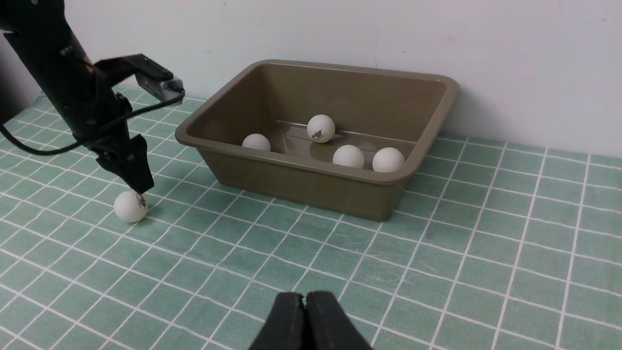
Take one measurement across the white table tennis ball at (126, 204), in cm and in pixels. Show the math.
Actual span ≈ 4.1 cm
Edges: (116, 199), (145, 215)
Span in pixels = sqrt((145 - 116)^2 + (215 - 199)^2) = 33 px
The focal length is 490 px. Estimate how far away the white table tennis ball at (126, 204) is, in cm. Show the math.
Depth = focal length * actual span / span in pixels = 490 * 4.1 / 33 = 60.9 cm
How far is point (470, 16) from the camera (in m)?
0.586
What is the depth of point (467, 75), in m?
0.633
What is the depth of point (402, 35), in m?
0.642
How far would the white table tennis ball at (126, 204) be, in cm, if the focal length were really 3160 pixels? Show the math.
Depth = focal length * actual span / span in pixels = 3160 * 4.1 / 33 = 392.6 cm
